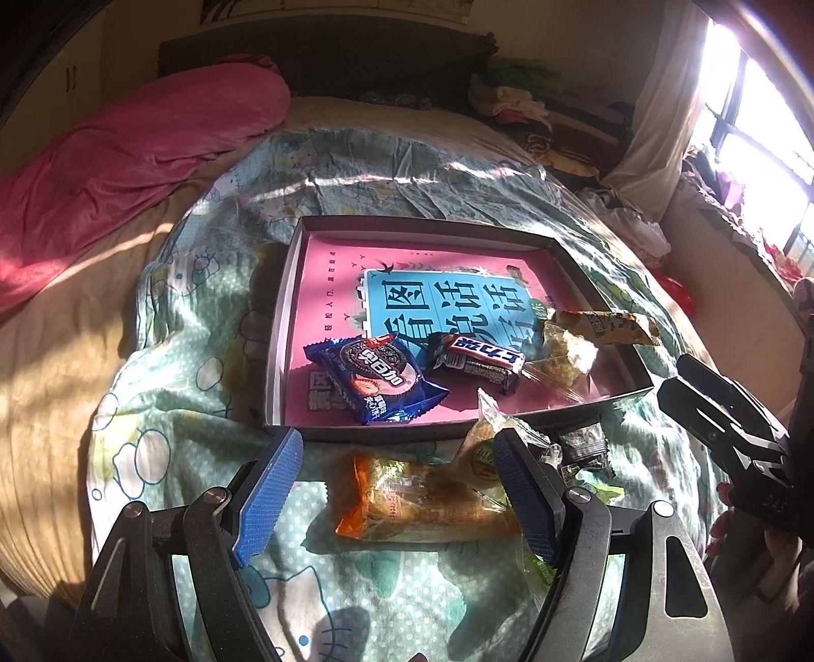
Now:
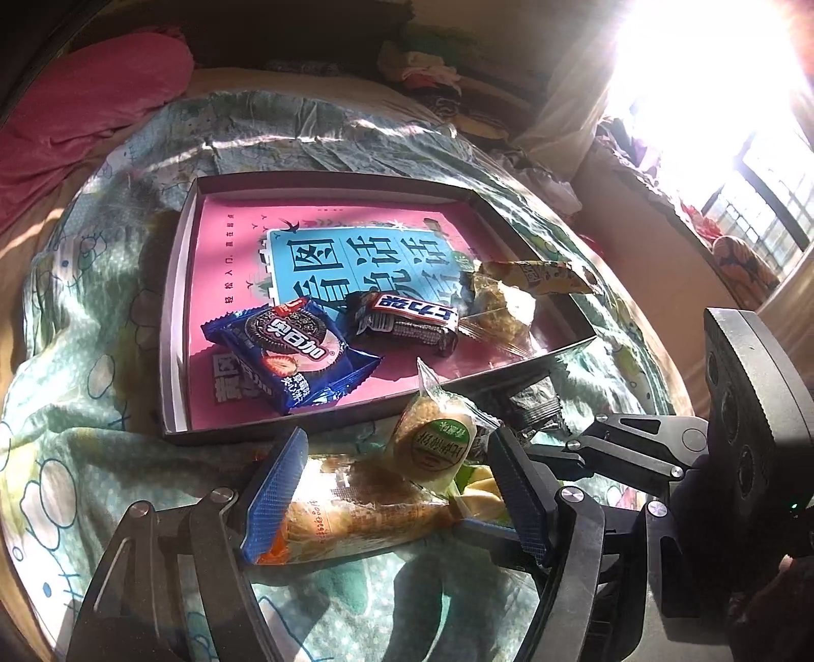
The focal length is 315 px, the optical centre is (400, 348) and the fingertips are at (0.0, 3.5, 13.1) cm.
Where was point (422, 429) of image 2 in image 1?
[480, 446]
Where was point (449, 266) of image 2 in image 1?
[525, 312]
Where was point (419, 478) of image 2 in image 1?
[479, 486]
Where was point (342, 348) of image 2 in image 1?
[418, 379]
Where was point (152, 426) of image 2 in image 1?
[250, 419]
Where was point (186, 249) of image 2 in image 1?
[292, 280]
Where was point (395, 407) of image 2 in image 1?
[456, 431]
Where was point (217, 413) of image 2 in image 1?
[308, 417]
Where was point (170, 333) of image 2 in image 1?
[276, 350]
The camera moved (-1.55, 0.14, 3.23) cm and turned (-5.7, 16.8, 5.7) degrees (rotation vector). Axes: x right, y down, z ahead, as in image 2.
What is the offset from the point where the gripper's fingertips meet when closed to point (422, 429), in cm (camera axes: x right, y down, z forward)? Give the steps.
Match in image 1: (480, 446)
Lens distortion: too large to triangulate
Depth by eye ≈ 12.2 cm
Right of the camera = (x − centre x) × depth / focal length = (422 − 400) × 12.2 / 315 = 0.9 cm
Down from the camera = (y − centre y) × depth / focal length = (429 − 348) × 12.2 / 315 = 3.1 cm
Offset = (right, down, depth) − fingertips = (0.9, 3.1, 12.2) − (0.0, 3.5, 13.1) = (0.9, -0.4, -0.9) cm
If I closed now, would that point be between the fingertips? yes
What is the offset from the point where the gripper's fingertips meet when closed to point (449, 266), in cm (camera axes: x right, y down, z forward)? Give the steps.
Match in image 1: (525, 312)
Lens distortion: too large to triangulate
Depth by eye ≈ 27.0 cm
Right of the camera ≈ 4.4 cm
Down from the camera ≈ -7.3 cm
Offset = (right, down, depth) − fingertips = (4.4, -7.3, 27.0) − (0.0, 3.5, 13.1) = (4.4, -10.8, 13.9) cm
If I closed now, would that point be between the fingertips? no
